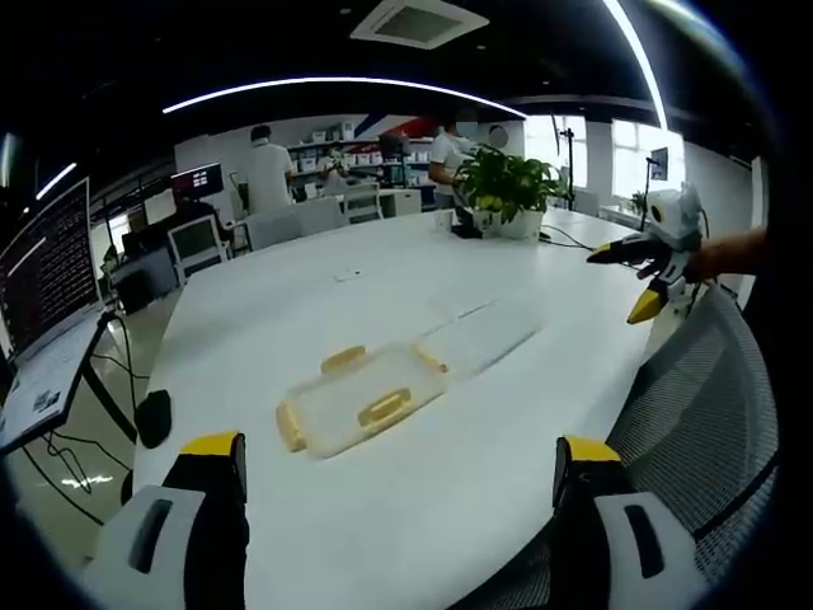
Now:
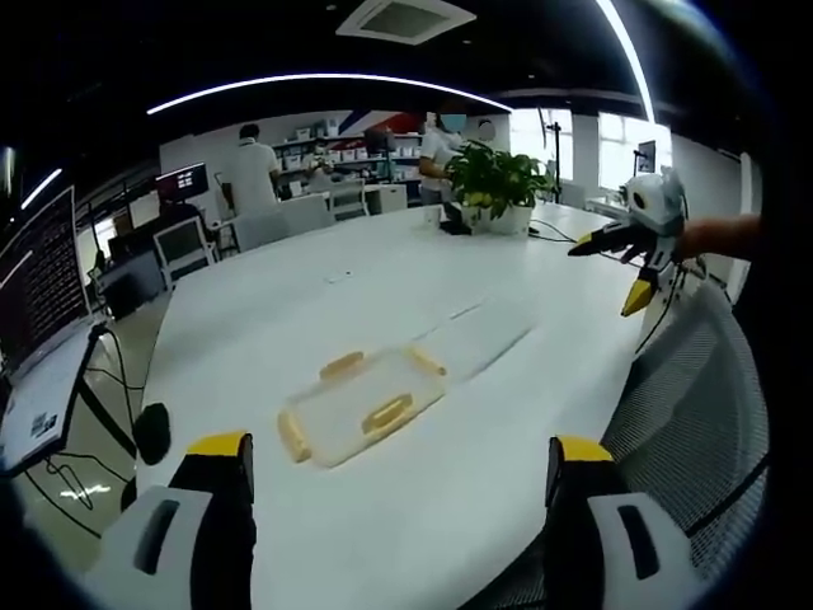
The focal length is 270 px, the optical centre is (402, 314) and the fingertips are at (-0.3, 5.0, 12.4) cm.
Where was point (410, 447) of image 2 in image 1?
[407, 442]
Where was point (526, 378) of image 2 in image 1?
[531, 378]
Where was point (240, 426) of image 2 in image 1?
[237, 420]
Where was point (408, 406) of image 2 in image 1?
[406, 400]
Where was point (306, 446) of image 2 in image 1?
[302, 436]
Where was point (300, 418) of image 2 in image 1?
[299, 409]
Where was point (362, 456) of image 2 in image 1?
[359, 448]
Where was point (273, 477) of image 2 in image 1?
[269, 467]
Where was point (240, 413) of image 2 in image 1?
[241, 403]
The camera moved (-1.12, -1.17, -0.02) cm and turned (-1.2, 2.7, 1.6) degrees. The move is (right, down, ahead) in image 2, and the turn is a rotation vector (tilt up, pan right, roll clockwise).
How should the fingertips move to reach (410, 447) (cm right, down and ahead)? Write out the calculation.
Same point in image 1: (407, 442)
Lens distortion: small
Without the rotation = (407, 442) rotated by (1.2, -2.7, -1.6) degrees = (398, 435)
Disparity in x = 398 - 410 = -12 px
Pixels from centre = 398 - 402 = -4 px
Depth = (focal length × move right - pixels from centre × move ahead) / disparity = (270 × (-1.12) - (-4) × (-0.02)) / (-12) = (-302.4 - 0.08) / (-12) = -302.48 / (-12) = 25.2 cm
Right of the camera ≈ 0.9 cm
Down from the camera ≈ 13.7 cm
Offset = (right, down, depth) - fingertips = (0.9, 13.7, 25.2) - (-0.3, 5.0, 12.4) = (1.2, 8.7, 12.8) cm
Between the fingers? no
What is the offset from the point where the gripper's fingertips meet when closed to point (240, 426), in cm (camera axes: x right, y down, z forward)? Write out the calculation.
Same point in image 1: (237, 420)
Lens distortion: too large to triangulate
Depth by eye ≈ 26.1 cm
Right of the camera ≈ -19.4 cm
Down from the camera ≈ 13.5 cm
Offset = (right, down, depth) - fingertips = (-19.4, 13.5, 26.1) - (-0.3, 5.0, 12.4) = (-19.1, 8.5, 13.7) cm
Between the fingers? no
